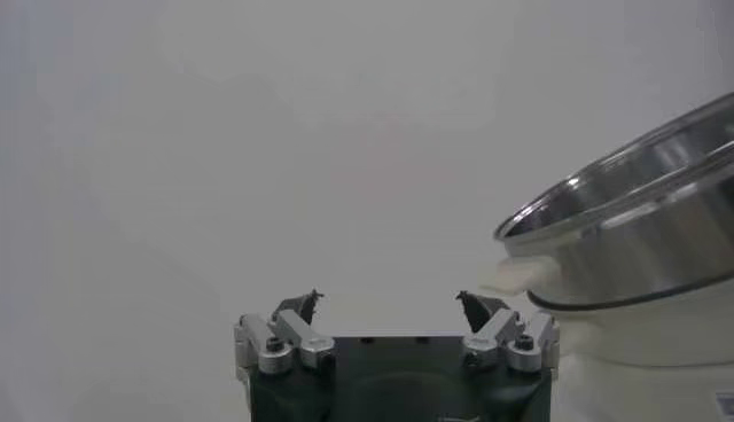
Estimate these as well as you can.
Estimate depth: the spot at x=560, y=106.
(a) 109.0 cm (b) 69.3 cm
(b)
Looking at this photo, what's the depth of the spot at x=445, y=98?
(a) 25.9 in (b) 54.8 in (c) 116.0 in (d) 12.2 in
(a)
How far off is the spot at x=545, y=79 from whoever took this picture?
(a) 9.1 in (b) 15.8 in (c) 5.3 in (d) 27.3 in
(d)
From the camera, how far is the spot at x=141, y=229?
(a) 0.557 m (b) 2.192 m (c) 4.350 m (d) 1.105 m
(a)
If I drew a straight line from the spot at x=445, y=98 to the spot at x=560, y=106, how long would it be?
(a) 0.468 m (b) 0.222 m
(b)
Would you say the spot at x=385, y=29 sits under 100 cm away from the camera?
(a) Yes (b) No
(a)
